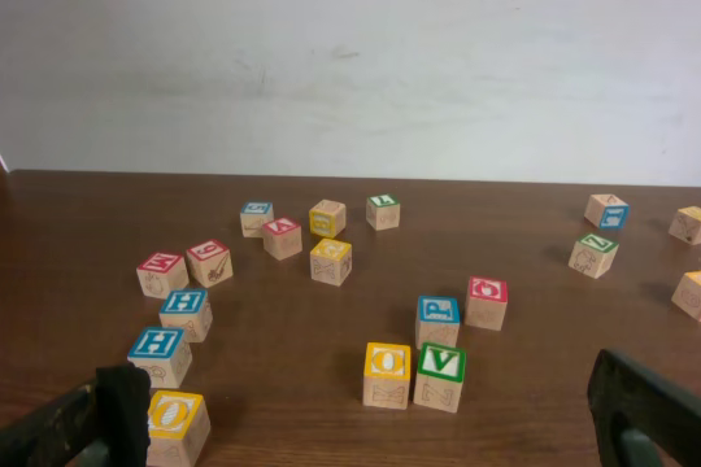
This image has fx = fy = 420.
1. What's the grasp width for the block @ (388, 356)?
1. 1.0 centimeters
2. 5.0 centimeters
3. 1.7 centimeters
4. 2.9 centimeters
4
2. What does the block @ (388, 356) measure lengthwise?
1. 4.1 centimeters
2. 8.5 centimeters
1
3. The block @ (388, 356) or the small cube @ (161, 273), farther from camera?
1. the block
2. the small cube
2
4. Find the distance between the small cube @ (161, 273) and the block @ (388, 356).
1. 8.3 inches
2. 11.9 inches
1
